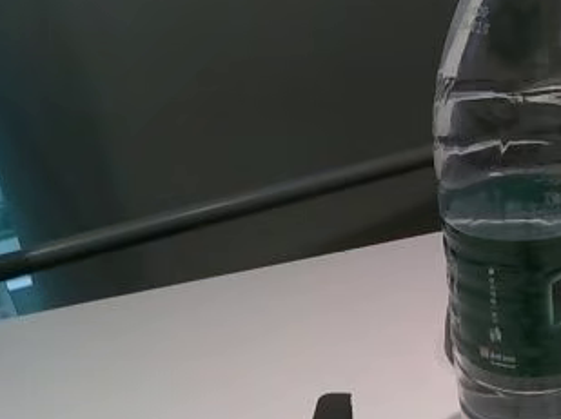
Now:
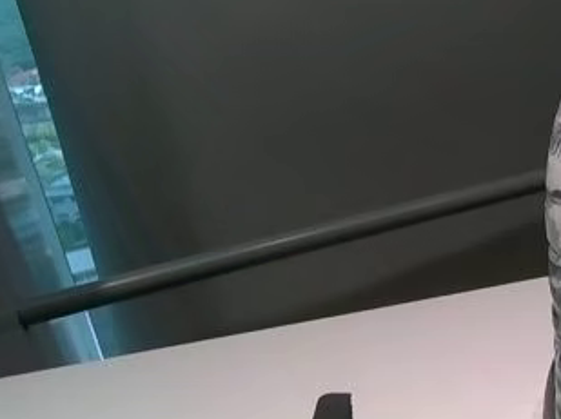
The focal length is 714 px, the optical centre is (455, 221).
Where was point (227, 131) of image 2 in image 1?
[151, 106]
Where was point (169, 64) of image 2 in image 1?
[90, 38]
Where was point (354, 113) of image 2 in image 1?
[280, 87]
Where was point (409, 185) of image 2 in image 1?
[335, 159]
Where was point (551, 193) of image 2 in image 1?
[437, 138]
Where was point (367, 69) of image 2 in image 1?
[291, 44]
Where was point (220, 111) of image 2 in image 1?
[143, 86]
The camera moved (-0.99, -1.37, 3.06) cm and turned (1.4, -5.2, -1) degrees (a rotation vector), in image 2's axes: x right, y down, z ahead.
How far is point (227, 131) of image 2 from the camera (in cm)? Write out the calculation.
Match in image 1: (151, 106)
Lens distortion: small
With the camera's turn undone = (151, 106) rotated by (-1.4, 5.2, 1) degrees = (228, 123)
Shift in y = 123 - 131 = -8 px, too small to triangulate
Estimated depth ≈ 74.7 cm
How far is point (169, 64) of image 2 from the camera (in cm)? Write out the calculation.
Match in image 1: (90, 38)
Lens distortion: small
With the camera's turn undone = (90, 38) rotated by (-1.4, 5.2, 1) degrees = (173, 58)
Shift in y = 58 - 64 = -6 px, too small to triangulate
Estimated depth ≈ 70.7 cm
